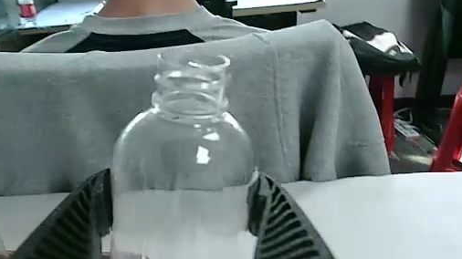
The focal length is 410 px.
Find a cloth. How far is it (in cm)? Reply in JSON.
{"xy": [26, 124], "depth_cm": 46.5}
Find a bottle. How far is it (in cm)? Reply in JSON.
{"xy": [183, 168], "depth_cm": 12.2}
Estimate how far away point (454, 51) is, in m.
2.01
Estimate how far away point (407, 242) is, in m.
0.42
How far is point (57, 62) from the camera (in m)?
0.45
